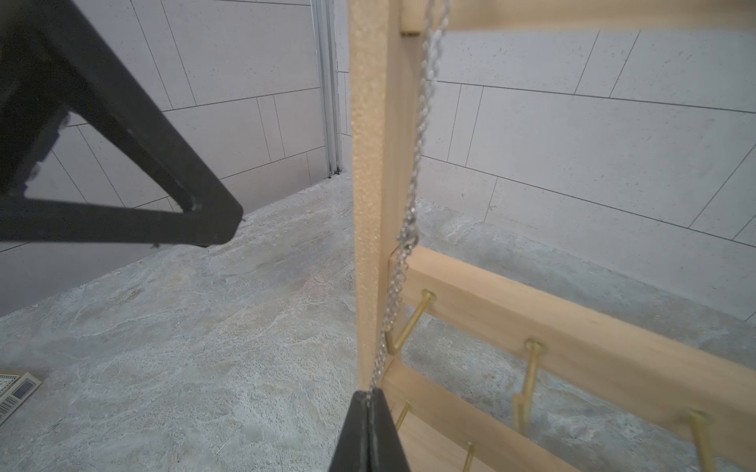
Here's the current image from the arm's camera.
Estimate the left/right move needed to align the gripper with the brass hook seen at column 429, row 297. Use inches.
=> Right 1.0 inches.
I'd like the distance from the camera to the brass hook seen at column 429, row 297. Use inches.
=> About 4.4 inches.
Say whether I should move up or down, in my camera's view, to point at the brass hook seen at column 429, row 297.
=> Up.
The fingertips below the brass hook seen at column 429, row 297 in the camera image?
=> Yes.
